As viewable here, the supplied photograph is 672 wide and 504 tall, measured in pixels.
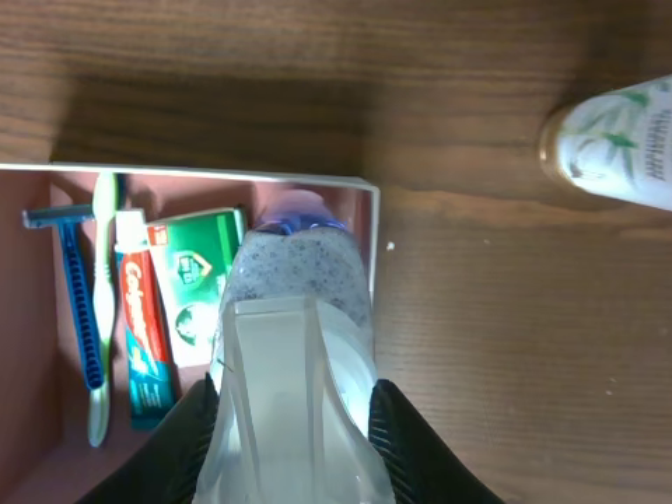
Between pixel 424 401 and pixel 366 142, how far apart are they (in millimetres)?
167

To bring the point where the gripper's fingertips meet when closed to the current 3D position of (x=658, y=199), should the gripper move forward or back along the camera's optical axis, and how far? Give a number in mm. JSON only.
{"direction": "forward", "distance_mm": 91}

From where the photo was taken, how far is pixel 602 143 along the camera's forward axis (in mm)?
205

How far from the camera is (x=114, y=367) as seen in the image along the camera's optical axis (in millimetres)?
284

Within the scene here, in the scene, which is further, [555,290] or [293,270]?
[555,290]

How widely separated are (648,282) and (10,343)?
0.367 m

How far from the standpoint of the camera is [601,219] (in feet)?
0.907

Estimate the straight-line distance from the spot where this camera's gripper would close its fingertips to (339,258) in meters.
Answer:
0.051

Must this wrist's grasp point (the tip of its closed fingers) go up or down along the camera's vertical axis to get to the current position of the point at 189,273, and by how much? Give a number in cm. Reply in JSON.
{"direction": "up", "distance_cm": 2.2}

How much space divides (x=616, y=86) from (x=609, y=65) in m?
0.012

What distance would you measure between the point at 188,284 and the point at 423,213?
0.142m

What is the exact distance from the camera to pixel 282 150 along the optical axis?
10.39 inches

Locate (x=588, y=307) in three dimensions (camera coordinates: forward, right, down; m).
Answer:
(0.287, 0.151, 0.033)

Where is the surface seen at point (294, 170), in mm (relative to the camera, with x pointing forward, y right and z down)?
(266, -25, -48)

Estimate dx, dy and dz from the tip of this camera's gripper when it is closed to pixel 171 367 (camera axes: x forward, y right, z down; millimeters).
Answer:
(189, -97, 40)

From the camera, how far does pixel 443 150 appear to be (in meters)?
0.266

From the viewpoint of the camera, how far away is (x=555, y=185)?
0.272m

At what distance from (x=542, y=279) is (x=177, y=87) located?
0.244 metres

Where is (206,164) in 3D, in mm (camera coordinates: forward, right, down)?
(264, -77, -52)

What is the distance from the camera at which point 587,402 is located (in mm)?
300

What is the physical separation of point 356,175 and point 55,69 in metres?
0.187

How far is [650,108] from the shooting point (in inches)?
7.11

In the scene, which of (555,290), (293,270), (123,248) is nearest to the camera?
(293,270)

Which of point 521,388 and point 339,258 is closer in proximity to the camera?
point 339,258

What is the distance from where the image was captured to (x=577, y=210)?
0.275 meters

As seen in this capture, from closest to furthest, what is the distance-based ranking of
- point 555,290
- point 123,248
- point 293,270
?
point 293,270 < point 123,248 < point 555,290
